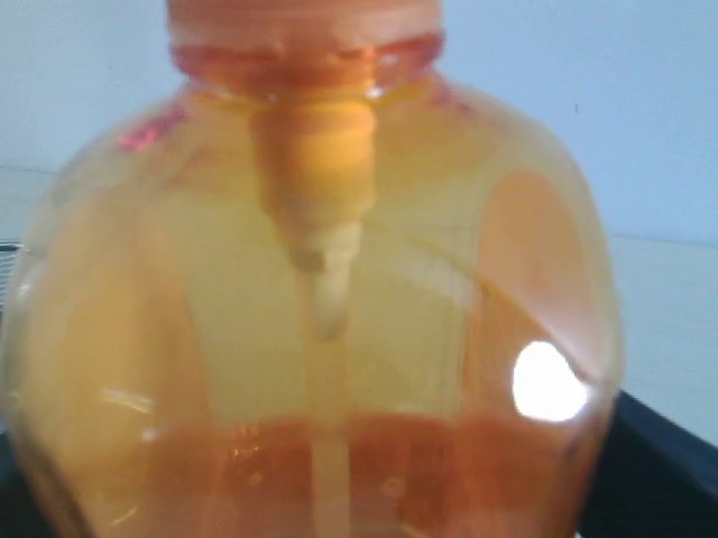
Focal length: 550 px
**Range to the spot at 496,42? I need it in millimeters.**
approximately 392 millimeters

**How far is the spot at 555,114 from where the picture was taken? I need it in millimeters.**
approximately 411 millimeters

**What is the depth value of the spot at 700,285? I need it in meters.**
approximately 0.39 meters

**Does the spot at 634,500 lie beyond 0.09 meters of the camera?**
nope

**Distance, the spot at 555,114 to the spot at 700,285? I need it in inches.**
approximately 6 inches

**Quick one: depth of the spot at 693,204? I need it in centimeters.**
approximately 42 centimeters

